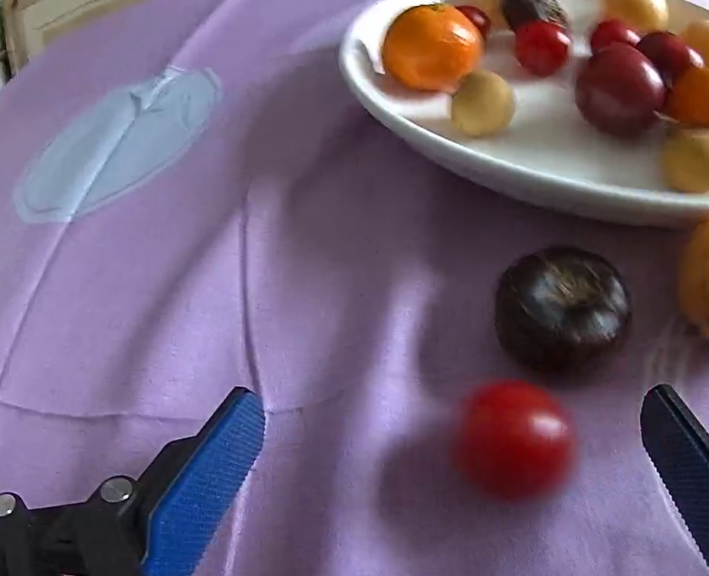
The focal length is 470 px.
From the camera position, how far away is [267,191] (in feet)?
0.659

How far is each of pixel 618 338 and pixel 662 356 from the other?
2.6cm

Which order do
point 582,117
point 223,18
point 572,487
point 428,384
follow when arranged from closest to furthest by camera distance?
point 572,487 → point 428,384 → point 582,117 → point 223,18

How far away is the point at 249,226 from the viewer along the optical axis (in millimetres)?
189

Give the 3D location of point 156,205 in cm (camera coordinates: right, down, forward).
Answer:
(-9.7, -3.7, 21.1)

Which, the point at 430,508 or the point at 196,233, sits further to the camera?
the point at 196,233

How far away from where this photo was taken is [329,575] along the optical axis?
0.351 ft

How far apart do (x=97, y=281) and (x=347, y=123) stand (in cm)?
14.0

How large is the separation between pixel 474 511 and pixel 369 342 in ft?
0.199

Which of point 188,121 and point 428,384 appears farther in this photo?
point 188,121

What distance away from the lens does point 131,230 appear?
0.204 m

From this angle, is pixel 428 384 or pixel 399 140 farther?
pixel 399 140

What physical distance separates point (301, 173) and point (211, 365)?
0.314 feet

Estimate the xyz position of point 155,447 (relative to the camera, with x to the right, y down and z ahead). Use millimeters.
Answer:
(-66, 51, 137)

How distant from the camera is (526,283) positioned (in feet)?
0.416

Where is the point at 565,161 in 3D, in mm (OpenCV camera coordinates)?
(84, -51, 172)

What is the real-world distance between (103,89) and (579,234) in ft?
1.209

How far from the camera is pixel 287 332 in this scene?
0.508ft

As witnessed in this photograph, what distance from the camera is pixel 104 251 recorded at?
19.8cm

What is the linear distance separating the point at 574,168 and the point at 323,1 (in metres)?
0.301

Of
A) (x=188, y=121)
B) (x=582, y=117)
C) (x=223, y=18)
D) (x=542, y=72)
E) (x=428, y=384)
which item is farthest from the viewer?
(x=223, y=18)

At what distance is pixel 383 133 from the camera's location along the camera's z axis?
212mm

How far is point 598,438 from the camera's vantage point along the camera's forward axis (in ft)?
0.377
